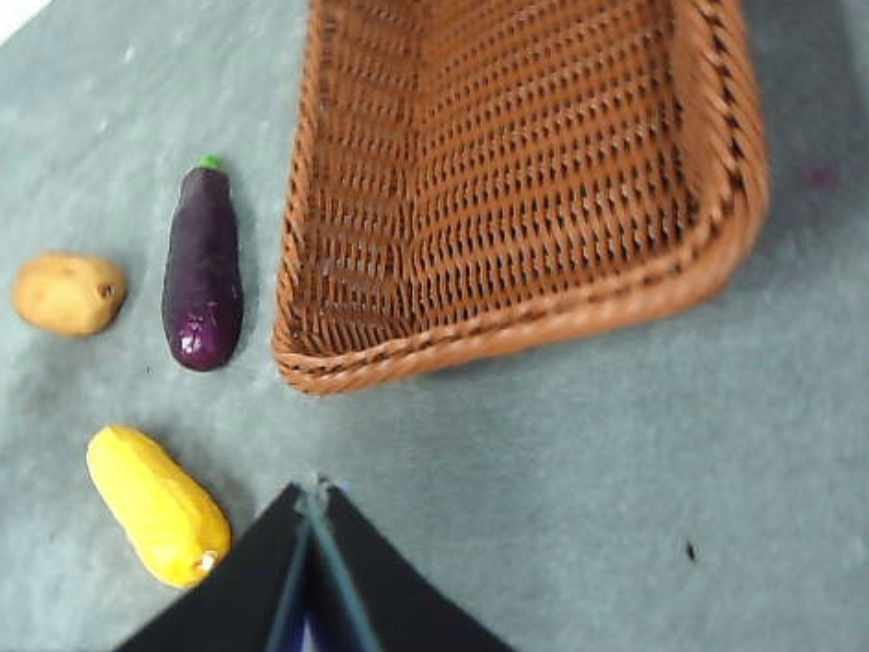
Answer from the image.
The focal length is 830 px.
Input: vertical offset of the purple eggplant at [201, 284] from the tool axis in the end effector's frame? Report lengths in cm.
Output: 6.2 cm down.
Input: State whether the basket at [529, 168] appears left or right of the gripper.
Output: Right.
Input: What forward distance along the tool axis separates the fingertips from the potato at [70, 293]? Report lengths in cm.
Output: 39.5 cm.
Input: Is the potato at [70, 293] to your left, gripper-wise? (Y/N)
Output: Y.
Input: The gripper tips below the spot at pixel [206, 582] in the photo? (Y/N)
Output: N.
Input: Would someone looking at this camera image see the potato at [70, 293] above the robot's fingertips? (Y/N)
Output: Y.
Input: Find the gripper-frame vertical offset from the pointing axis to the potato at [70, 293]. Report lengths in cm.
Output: 9.2 cm down.
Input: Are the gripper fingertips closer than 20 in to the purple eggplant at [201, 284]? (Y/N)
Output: Y.
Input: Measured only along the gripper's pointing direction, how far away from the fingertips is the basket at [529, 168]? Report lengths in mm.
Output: 238 mm.
